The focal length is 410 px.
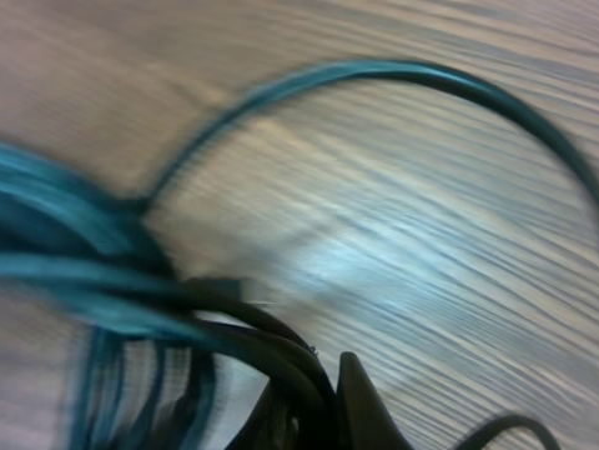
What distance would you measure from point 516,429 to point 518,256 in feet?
0.283

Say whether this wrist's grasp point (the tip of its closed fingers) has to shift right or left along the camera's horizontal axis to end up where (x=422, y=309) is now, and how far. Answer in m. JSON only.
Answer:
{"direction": "right", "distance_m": 0.056}

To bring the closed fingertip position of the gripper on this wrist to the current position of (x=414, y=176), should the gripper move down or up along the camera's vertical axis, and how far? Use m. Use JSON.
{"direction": "up", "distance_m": 0.061}

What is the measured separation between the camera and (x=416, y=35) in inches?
9.42

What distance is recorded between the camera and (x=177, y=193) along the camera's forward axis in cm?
23.0

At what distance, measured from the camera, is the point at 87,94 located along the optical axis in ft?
0.812

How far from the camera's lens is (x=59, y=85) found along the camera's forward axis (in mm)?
250

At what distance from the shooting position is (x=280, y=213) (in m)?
0.223

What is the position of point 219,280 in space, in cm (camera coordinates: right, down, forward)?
(-4.2, 2.9, 21.8)

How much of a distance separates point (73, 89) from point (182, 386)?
18.2 cm

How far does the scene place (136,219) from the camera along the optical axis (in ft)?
0.750

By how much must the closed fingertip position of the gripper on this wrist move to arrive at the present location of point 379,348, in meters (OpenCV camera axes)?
(0.033, 0.029, 0.110)

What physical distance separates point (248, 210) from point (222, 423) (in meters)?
0.108

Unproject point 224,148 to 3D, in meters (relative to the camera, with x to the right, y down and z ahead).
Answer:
(-0.042, -0.044, 0.234)

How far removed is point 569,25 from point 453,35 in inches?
2.87

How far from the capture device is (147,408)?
20.8cm

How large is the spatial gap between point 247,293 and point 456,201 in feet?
0.404

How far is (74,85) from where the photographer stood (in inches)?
9.81

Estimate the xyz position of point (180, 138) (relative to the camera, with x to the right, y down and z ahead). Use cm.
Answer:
(-6.7, -5.0, 23.7)

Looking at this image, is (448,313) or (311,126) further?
(311,126)

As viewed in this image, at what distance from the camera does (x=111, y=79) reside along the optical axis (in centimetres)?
24.8

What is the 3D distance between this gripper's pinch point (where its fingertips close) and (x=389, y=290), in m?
0.122

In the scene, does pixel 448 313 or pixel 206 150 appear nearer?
pixel 448 313

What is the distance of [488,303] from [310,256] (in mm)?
97
